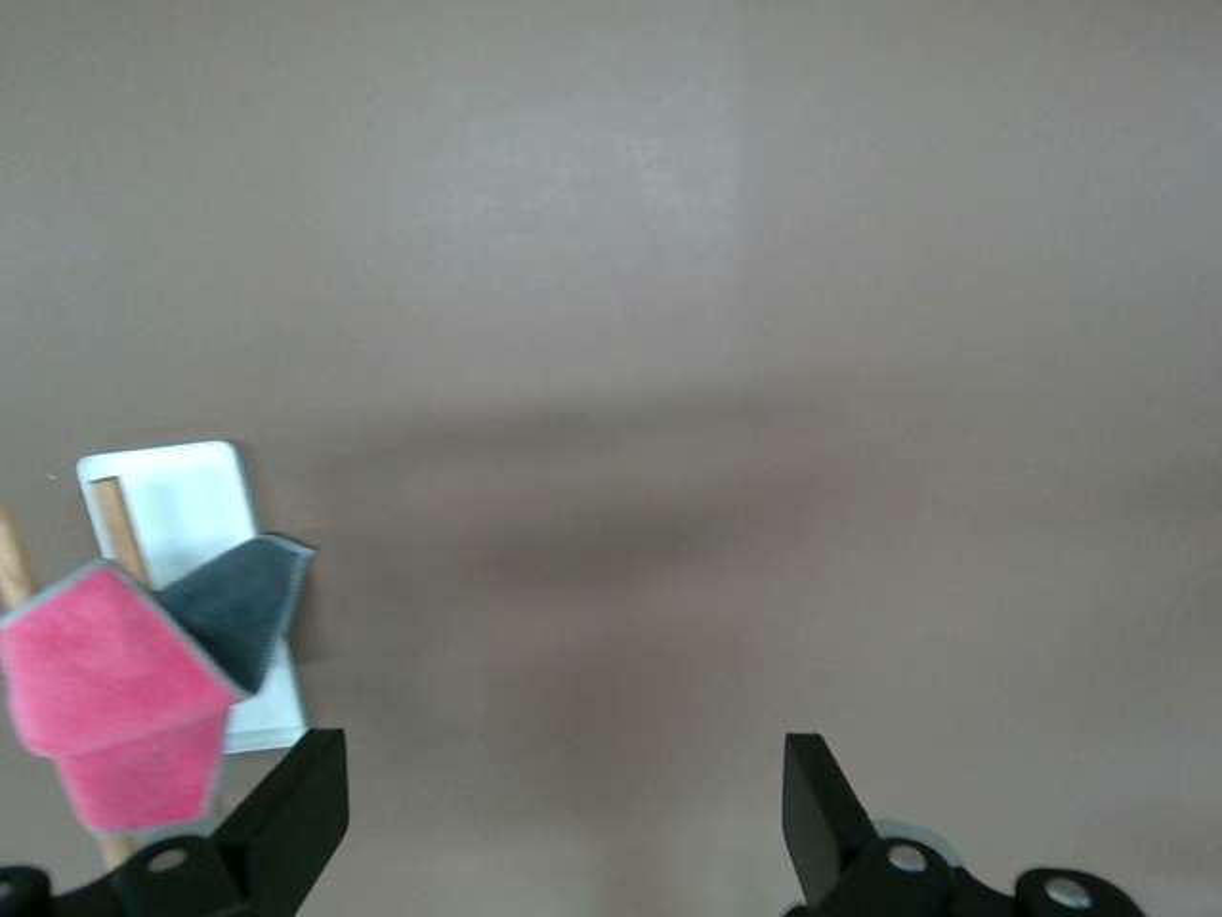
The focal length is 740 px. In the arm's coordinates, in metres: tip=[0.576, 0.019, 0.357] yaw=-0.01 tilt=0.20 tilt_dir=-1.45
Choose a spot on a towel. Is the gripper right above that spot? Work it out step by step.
Towel: pixel (104, 686)
Where the gripper would land: (587, 410)
Error right in the image ≈ -0.266 m
Error up in the image ≈ -0.116 m
Image right, in the arm's axes = (cos(yaw), sin(yaw)) = (cos(-0.01), sin(-0.01)) = (1.000, -0.010)
Image up, in the arm's axes = (-sin(yaw), cos(yaw)) = (0.010, 1.000)
Move = error right · image right + error up · image up = -0.266 · (1.000, -0.010) + (-0.116) · (0.010, 1.000) = (-0.267, -0.113) m
Target = tip + move = (0.576, 0.019) + (-0.267, -0.113) = (0.309, -0.094) m
Length of the move = √((-0.267)² + (-0.113)²) = 0.290 m
Lined up (within 0.02 m)? 0.290 ≥ 0.02, so no
